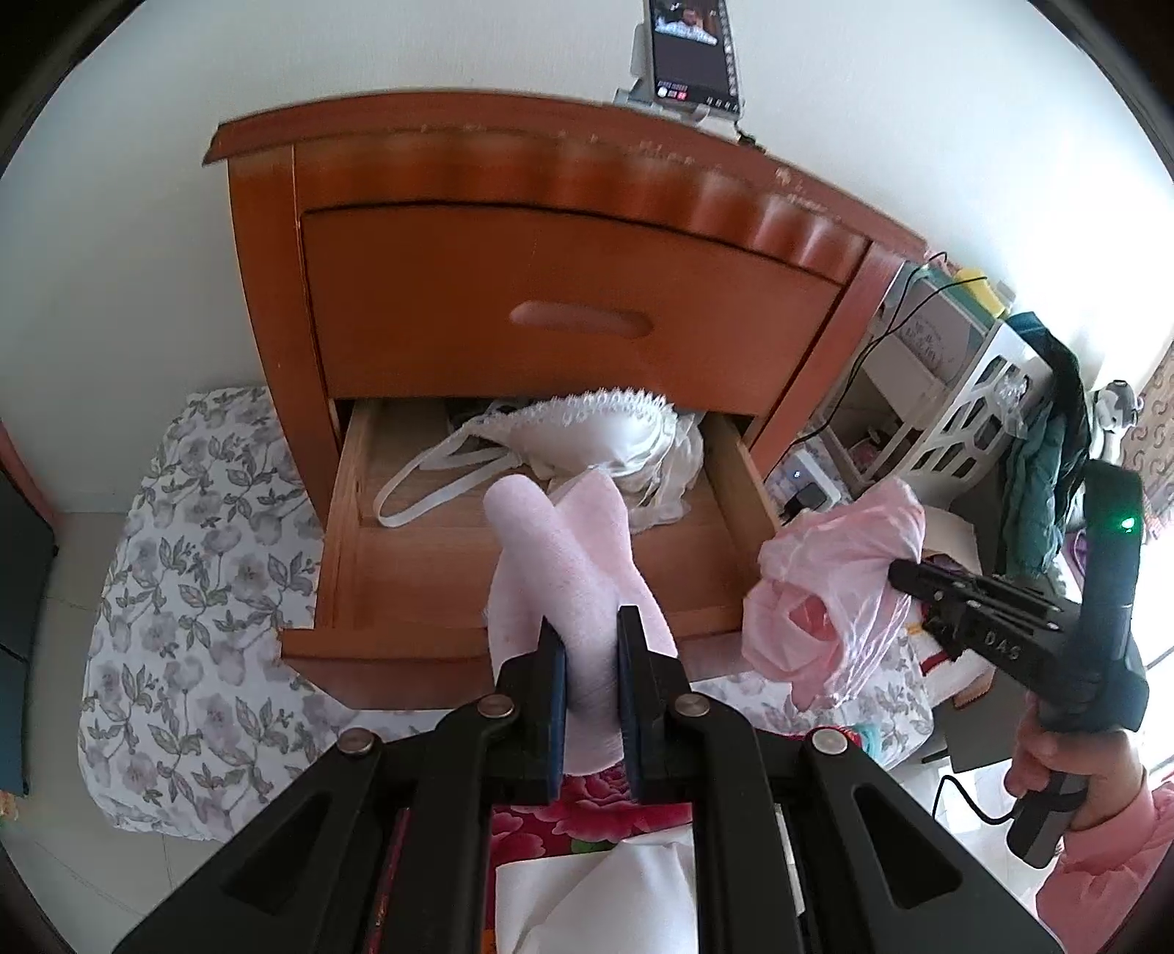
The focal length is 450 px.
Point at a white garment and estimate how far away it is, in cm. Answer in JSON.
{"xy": [629, 435], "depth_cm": 31.8}
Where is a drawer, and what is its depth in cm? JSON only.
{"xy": [425, 299], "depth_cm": 25.5}
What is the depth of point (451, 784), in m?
0.06
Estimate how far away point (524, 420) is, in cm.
31.1
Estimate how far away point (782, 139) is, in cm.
45.2
